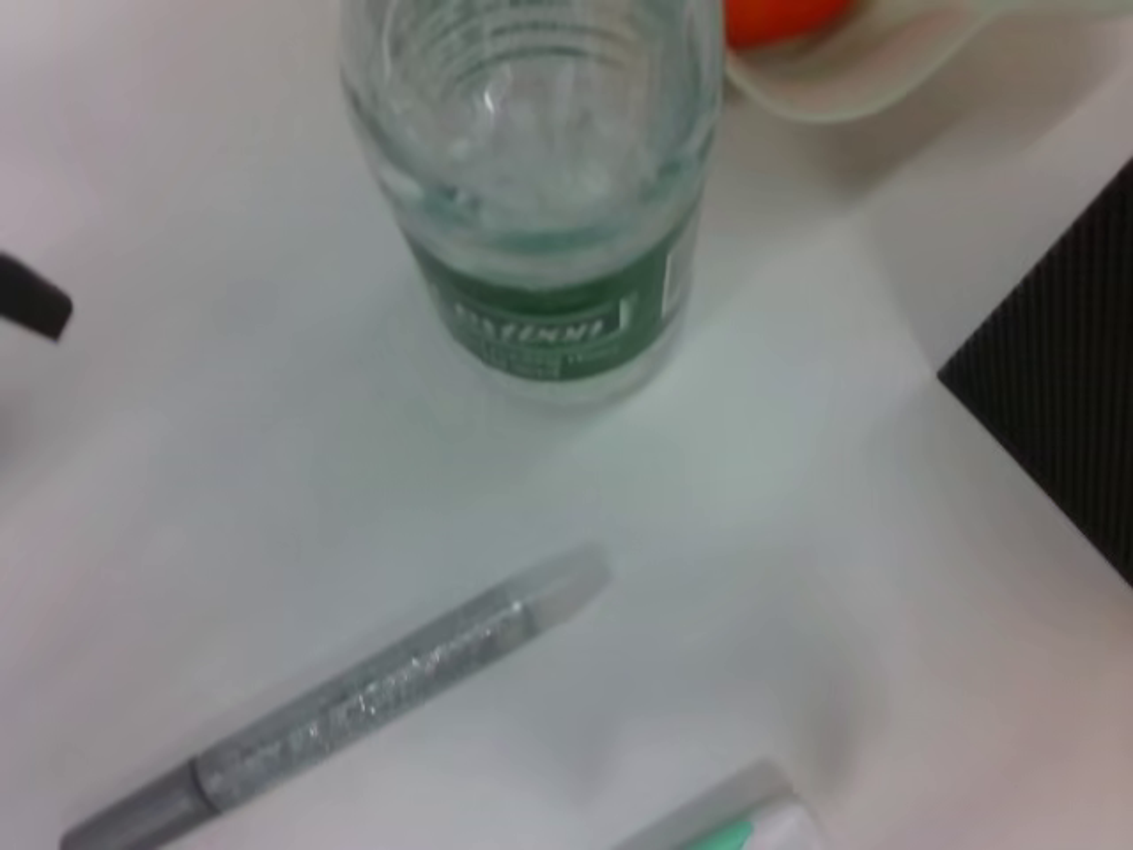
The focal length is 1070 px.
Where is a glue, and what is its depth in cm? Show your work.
Location: (356, 710)
Edges: (321, 683), (353, 741)
Span in pixels = √((353 - 321)² + (741 - 683)²) = 66 px
Actual span ≈ 1.4 cm
Distance from the camera = focal length × actual span / span in pixels = 1070 × 1.4 / 66 = 22.7 cm
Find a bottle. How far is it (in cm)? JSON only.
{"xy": [533, 177], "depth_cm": 15.6}
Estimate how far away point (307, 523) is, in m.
0.254
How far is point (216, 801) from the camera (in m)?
0.227
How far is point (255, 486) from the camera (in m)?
0.257
